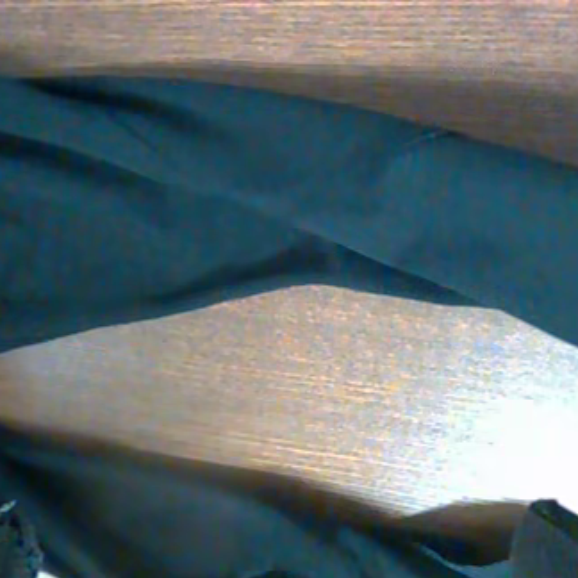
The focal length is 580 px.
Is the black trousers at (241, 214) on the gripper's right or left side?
left
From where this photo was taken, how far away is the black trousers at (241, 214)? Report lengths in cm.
26.8 cm
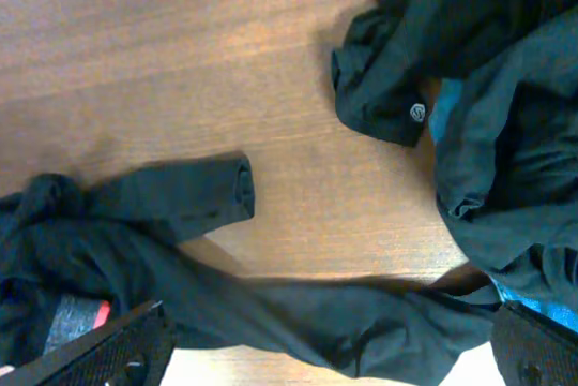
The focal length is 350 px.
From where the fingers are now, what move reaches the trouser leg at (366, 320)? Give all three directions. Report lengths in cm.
right by 3.5 cm, down by 20.3 cm, forward by 20.3 cm
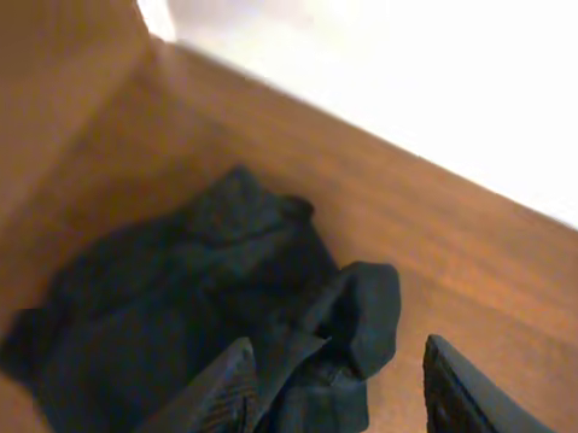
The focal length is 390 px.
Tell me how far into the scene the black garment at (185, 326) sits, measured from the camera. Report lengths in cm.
35.2 cm
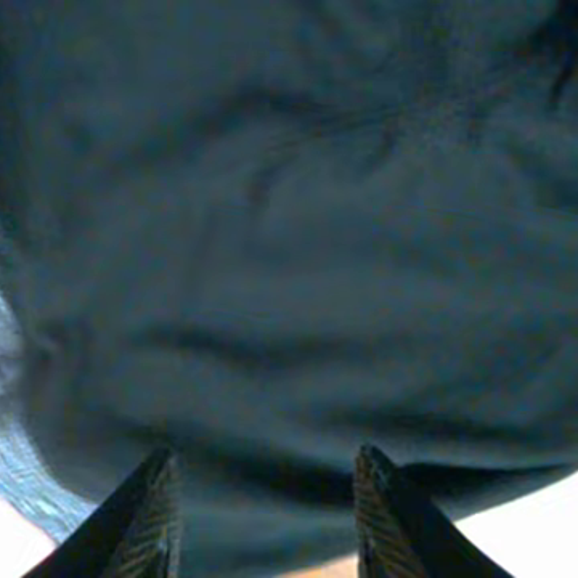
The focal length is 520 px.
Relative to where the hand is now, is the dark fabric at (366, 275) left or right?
right
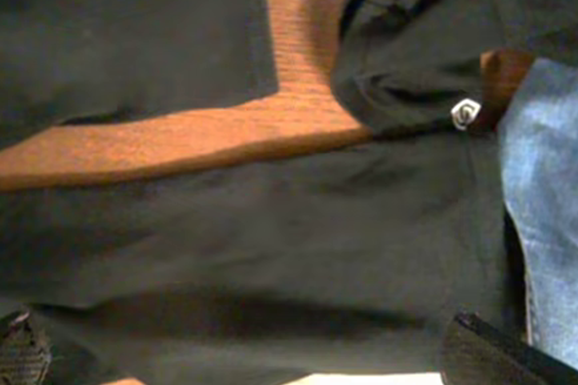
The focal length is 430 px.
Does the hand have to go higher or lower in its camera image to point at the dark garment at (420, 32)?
up
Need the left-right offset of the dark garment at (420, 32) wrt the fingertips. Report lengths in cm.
right by 8.1 cm
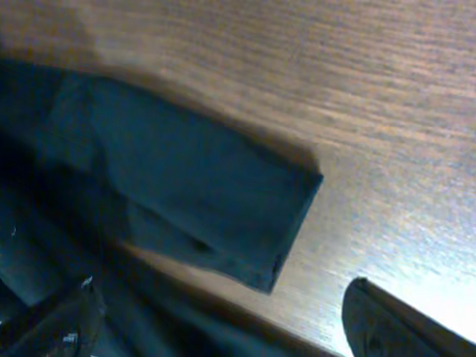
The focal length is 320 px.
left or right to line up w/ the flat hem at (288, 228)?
right
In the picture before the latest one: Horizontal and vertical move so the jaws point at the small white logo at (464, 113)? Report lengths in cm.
right by 12.2 cm, up by 0.5 cm
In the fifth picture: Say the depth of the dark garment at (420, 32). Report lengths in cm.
19.8 cm
